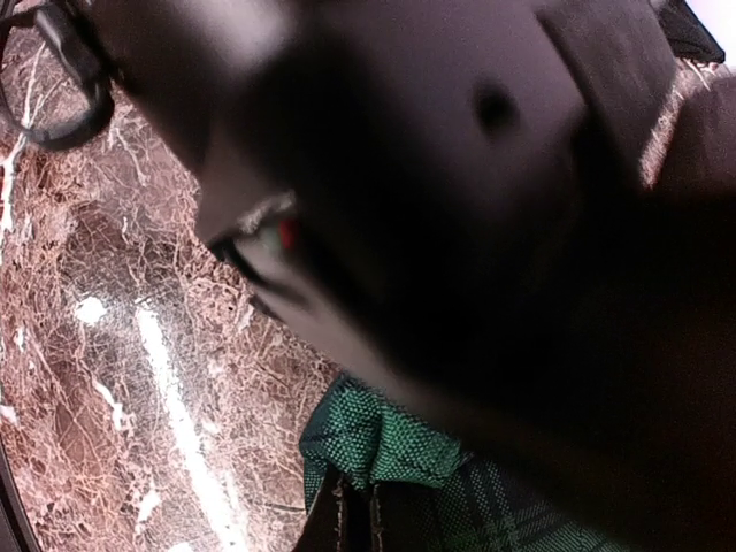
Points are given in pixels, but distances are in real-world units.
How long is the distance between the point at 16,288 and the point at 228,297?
12.8cm

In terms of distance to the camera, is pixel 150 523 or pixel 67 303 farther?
pixel 67 303

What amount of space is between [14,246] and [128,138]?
91mm

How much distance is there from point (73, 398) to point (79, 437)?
0.063 ft

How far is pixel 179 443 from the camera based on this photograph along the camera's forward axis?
150mm

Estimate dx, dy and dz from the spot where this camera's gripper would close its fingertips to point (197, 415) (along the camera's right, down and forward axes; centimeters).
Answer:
(-7.0, 0.8, 6.0)

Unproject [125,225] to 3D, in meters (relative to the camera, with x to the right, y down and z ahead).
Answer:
(-0.115, -0.025, 0.171)

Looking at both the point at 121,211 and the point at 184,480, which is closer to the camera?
the point at 184,480

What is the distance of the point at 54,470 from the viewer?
5.43 inches

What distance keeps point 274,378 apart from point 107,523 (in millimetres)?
114

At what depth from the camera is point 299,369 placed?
16.2cm

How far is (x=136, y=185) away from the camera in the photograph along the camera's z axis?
177 mm

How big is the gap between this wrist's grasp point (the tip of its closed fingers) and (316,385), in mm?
70

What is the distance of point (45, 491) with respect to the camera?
134 mm

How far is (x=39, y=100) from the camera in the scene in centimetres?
18.7

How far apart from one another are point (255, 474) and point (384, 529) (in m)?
0.105

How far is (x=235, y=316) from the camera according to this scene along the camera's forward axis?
0.165 metres

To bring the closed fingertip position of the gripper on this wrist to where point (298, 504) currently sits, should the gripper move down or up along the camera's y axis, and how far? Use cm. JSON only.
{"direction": "down", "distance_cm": 4.5}

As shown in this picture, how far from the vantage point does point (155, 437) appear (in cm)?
14.9

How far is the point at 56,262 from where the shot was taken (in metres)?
0.163

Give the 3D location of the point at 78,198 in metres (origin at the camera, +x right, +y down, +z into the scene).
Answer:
(-0.150, -0.042, 0.173)

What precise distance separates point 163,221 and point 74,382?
91mm

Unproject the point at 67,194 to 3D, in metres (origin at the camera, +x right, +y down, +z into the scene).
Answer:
(-0.159, -0.045, 0.173)
